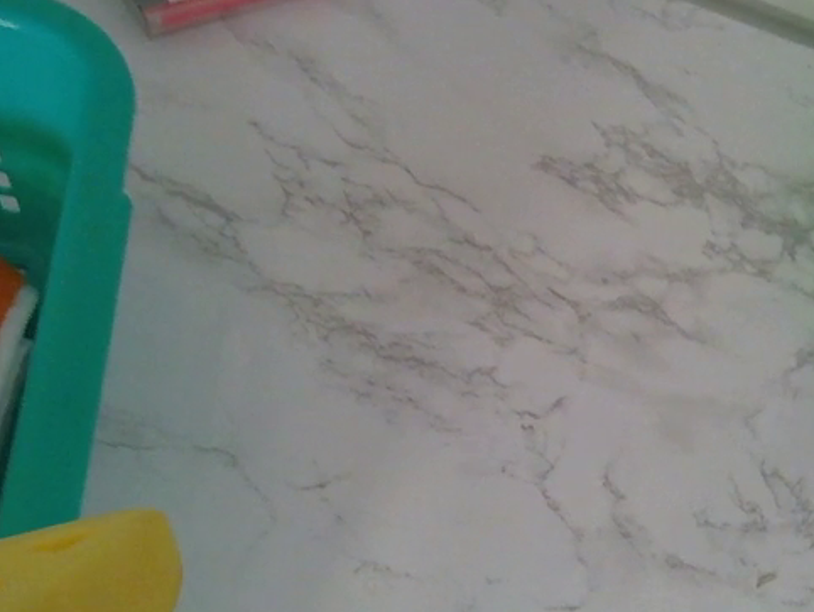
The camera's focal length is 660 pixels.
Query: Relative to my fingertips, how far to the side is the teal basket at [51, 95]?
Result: 149 millimetres to the left
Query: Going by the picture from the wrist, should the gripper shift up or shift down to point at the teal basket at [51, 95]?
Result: up
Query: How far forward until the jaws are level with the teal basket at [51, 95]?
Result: about 151 millimetres
